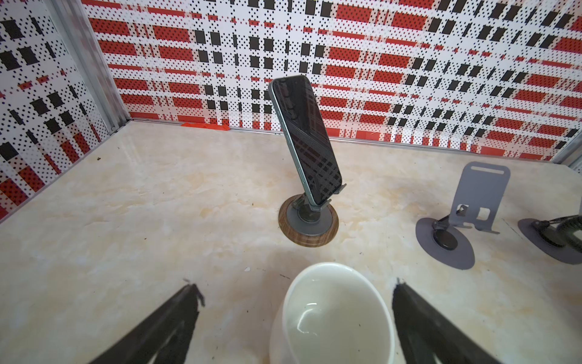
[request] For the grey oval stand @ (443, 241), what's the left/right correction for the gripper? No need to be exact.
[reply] 9 inches to the right, approximately.
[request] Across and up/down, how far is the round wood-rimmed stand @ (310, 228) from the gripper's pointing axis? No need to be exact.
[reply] Move 1 inch to the right and 4 inches down.
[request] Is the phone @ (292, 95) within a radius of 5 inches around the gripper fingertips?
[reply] No.
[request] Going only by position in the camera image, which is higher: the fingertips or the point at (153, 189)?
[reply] In the camera image, the point at (153, 189) appears higher than the fingertips.
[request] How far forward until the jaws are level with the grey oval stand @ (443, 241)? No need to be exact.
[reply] 7 inches ahead.
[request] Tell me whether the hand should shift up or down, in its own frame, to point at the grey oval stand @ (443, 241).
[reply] For pointing at the grey oval stand @ (443, 241), the required vertical shift in the end effector's frame is down.
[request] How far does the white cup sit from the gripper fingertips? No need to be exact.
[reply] About 6 inches.
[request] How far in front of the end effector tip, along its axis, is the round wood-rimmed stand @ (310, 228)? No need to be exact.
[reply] The round wood-rimmed stand @ (310, 228): 7 inches.
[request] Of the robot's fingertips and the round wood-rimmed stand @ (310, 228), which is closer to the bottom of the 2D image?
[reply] The robot's fingertips are nearer the bottom of the 2D image than the round wood-rimmed stand @ (310, 228).
